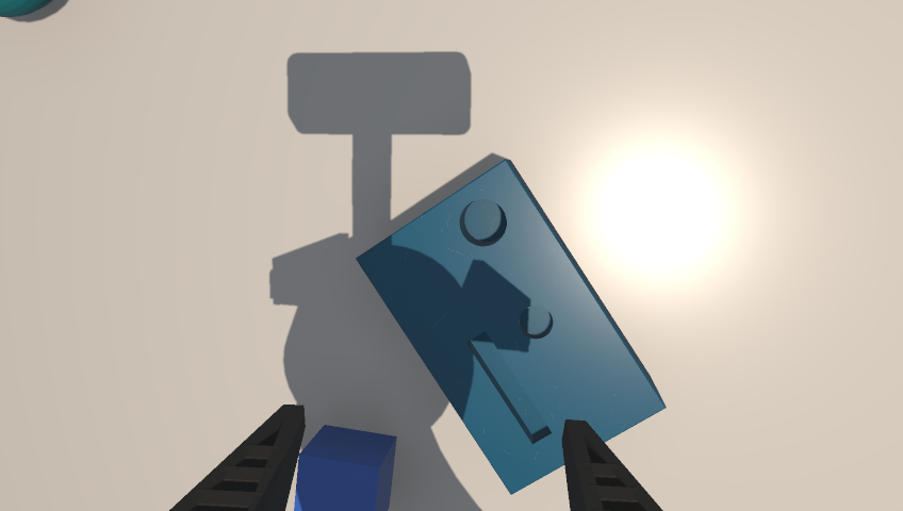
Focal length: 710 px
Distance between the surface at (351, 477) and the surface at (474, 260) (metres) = 0.111
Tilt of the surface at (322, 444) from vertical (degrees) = 0
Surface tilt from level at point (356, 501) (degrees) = 0
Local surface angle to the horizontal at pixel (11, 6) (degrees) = 81
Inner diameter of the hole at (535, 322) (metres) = 0.014
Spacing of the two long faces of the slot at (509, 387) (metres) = 0.009
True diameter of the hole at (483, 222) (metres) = 0.019
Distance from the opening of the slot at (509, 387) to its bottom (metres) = 0.009
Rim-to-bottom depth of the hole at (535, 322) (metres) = 0.007
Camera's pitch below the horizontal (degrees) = 80
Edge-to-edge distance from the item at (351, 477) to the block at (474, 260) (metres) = 0.044
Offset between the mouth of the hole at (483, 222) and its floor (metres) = 0.018
